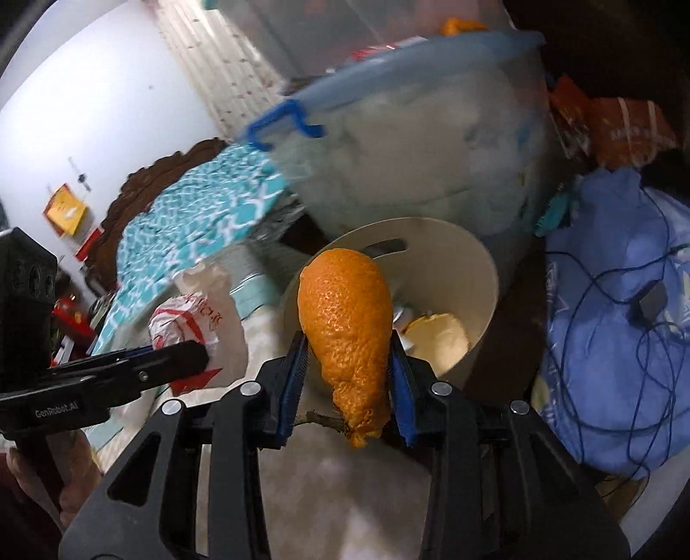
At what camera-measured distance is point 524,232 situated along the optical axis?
351mm

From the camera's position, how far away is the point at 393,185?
0.897 ft

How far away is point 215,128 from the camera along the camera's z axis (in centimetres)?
200.8

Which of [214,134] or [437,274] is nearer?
[437,274]

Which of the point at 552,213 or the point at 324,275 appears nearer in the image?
the point at 324,275

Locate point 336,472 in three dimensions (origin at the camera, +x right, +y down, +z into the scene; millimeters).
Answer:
(-4, 114, 124)

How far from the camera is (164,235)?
4.364 ft

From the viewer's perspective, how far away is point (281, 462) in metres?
0.140

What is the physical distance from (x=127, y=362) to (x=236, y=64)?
1.799m

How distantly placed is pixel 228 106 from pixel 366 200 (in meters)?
2.042

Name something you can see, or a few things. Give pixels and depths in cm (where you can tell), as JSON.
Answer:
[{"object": "dark cable", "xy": [609, 298]}, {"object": "bin", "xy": [483, 267], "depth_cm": 21.0}]

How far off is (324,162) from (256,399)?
1.031 feet

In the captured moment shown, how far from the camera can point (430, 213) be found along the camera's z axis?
274 mm

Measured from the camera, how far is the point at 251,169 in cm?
108.7

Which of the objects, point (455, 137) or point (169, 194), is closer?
point (455, 137)

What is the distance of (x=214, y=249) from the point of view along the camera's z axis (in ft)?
1.760

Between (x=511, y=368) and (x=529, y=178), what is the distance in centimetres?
25.9

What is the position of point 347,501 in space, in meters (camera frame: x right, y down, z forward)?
(0.002, 0.122, 0.107)
